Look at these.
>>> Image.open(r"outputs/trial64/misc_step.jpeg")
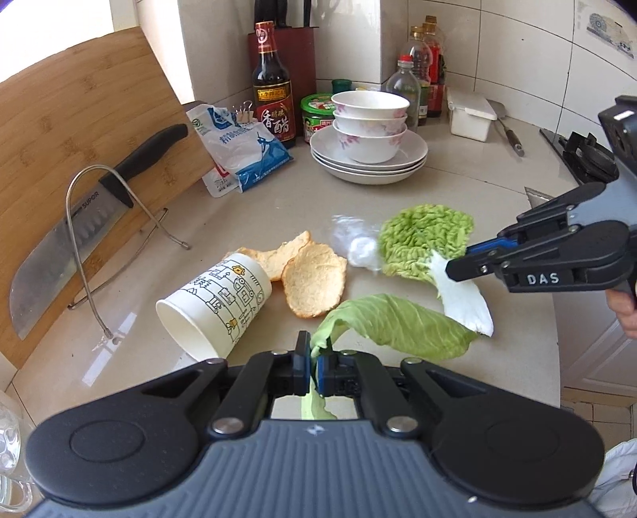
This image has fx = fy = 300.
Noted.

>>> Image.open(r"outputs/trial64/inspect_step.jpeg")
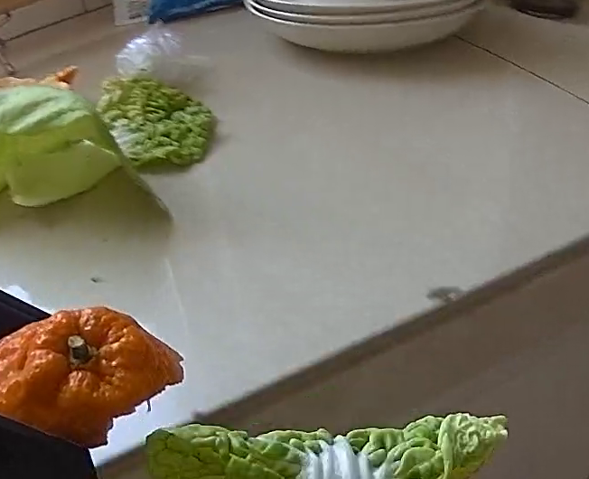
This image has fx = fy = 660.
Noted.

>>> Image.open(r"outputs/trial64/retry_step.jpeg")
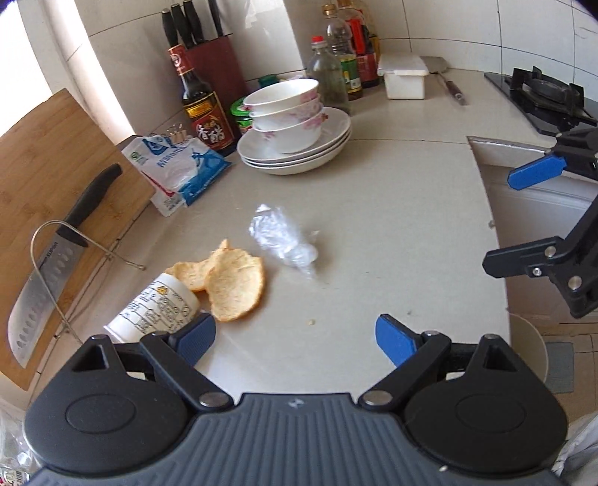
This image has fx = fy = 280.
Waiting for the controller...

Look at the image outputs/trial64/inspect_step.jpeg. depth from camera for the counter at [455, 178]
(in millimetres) 329 mm
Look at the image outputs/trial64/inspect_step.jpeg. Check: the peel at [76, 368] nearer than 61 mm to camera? No
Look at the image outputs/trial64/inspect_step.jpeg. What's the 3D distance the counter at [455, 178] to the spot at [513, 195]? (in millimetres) 30 mm
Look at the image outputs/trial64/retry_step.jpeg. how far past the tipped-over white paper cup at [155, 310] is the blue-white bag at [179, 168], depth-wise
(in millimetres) 191 mm
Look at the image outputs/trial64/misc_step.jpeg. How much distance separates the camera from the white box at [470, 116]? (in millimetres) 518 mm
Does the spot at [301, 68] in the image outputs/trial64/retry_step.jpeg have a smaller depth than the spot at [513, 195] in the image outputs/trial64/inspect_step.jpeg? No
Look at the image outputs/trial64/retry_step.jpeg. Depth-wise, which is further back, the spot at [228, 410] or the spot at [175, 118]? The spot at [175, 118]
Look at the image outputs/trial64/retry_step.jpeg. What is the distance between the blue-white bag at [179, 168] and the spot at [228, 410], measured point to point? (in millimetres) 435 mm
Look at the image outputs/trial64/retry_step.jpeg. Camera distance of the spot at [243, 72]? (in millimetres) 527 mm
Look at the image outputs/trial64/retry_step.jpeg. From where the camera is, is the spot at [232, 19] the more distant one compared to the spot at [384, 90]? No
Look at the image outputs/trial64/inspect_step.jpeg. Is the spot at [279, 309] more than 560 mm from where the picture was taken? No
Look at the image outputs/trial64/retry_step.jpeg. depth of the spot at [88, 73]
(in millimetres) 329 mm
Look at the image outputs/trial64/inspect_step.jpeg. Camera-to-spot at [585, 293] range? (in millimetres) 303 mm
